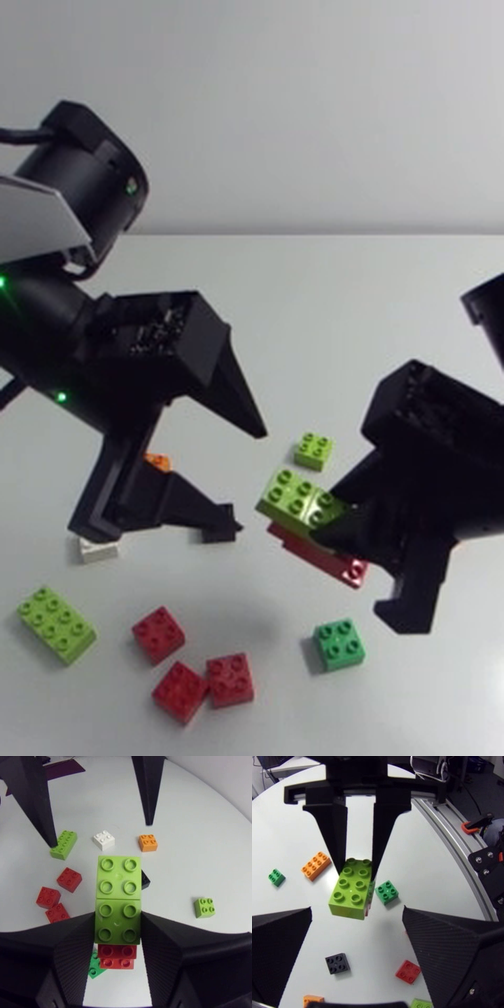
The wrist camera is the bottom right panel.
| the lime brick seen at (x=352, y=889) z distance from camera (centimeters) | 14.3 |
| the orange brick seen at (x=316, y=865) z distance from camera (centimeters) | 33.2 |
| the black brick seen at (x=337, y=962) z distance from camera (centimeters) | 22.7 |
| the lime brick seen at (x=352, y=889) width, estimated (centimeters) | 3.2 |
